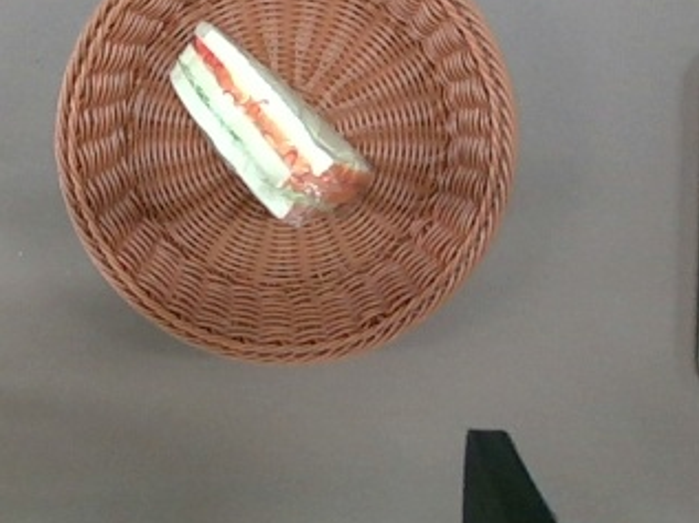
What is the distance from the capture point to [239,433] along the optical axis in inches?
25.81

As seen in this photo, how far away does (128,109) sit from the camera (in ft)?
1.862

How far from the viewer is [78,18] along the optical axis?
562mm

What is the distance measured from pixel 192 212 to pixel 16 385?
19.2cm

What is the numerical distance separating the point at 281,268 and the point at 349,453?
0.518ft

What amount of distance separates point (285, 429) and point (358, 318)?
0.402ft

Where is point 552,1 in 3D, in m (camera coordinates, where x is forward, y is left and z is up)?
(0.580, -0.138, 0.178)

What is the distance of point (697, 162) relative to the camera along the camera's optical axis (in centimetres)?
61.8

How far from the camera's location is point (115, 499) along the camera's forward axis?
66.5 centimetres

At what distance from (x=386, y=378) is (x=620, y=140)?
0.787ft

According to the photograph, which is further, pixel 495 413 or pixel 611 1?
pixel 495 413

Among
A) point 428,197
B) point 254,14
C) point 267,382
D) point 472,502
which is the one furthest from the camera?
point 267,382

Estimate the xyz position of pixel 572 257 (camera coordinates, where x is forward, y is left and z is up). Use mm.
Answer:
(632, -159, 5)

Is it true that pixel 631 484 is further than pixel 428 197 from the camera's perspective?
Yes

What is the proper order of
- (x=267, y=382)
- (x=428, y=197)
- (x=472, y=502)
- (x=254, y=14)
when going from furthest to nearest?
(x=267, y=382) > (x=428, y=197) > (x=254, y=14) > (x=472, y=502)

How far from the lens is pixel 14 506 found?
0.662 m

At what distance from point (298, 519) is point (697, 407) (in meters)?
0.311

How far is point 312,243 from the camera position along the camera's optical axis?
0.606 metres

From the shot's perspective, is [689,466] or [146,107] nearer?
[146,107]

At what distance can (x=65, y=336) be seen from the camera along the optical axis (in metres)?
0.626

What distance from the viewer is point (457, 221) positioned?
0.579 meters

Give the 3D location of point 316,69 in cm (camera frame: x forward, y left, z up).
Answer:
(56.9, 2.3, 13.0)

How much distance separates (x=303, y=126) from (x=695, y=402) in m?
0.382
